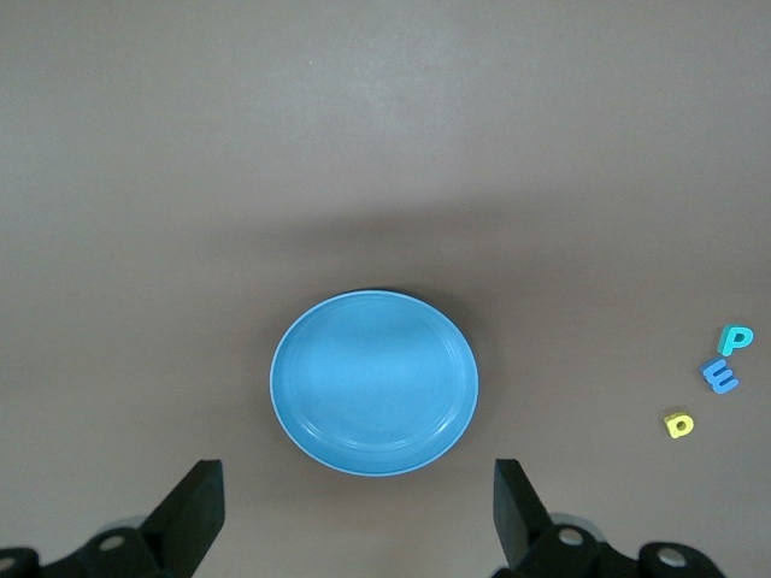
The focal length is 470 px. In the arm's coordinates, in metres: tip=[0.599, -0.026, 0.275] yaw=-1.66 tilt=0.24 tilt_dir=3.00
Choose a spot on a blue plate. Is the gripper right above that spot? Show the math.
Blue plate: at (374, 383)
Going straight down, the gripper lands at: (381, 261)
Offset right in the image ~ -0.010 m
Offset up in the image ~ -0.121 m
Image right, in the arm's axes = (cos(yaw), sin(yaw)) = (cos(-1.66), sin(-1.66)) = (-0.089, -0.996)
Image up, in the arm's axes = (-sin(yaw), cos(yaw)) = (0.996, -0.089)
Move = offset right * image right + offset up * image up = -0.010 * (-0.089, -0.996) + (-0.121) * (0.996, -0.089) = (-0.120, 0.021) m
Target = tip + move = (0.599, -0.026) + (-0.120, 0.021) = (0.479, -0.005) m
Distance to move = sqrt((-0.120)**2 + 0.021**2) = 0.122 m
Lined up (within 0.02 m)? 0.122 >= 0.02, so no
